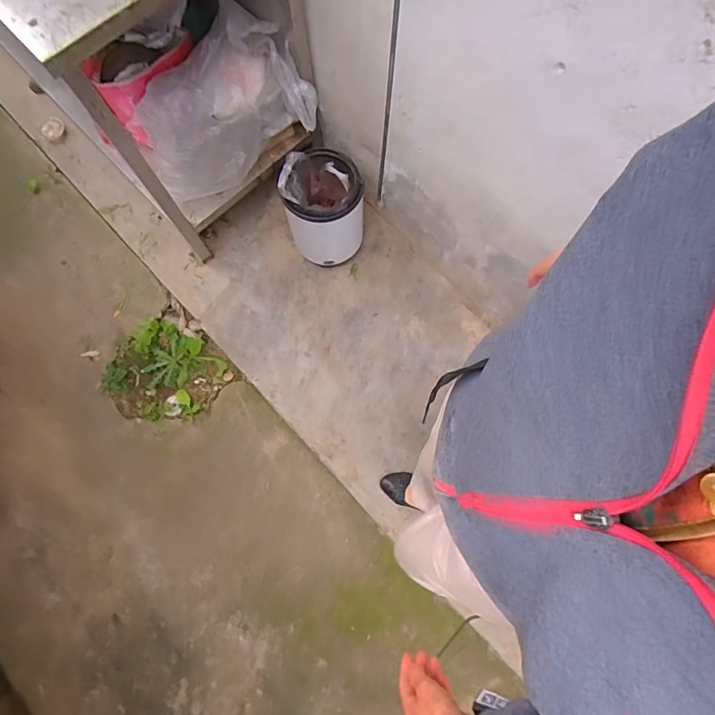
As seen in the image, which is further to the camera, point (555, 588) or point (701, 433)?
point (555, 588)

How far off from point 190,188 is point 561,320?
4.280 ft

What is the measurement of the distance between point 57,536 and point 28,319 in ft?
2.416

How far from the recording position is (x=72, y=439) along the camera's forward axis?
1.499m

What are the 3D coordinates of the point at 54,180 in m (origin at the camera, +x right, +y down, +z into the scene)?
(-1.090, -0.636, 1.621)

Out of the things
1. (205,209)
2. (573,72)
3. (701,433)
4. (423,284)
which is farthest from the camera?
(423,284)

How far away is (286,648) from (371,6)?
1663mm

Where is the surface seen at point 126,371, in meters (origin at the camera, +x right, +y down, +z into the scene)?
(-0.779, 0.046, 1.520)

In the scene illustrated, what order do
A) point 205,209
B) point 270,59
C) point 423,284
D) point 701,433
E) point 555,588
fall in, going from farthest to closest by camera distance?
point 423,284 → point 205,209 → point 270,59 → point 555,588 → point 701,433

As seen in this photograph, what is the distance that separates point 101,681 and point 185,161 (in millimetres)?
1515

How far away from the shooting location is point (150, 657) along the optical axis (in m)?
1.344

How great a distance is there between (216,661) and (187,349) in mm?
963

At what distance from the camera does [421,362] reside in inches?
57.41

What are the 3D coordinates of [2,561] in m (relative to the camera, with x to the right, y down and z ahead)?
(-1.100, 0.633, 1.398)

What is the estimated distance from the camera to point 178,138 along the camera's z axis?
3.849ft

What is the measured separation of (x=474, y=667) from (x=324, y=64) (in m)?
1.682

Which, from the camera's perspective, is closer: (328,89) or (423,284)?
(328,89)

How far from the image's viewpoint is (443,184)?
3.979 ft

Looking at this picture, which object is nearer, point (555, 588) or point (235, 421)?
point (555, 588)

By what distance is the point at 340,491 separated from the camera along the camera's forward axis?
1396 millimetres

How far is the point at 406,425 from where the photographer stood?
146.3 centimetres

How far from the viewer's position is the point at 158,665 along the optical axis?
133.8 cm

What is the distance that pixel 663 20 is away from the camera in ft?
1.970
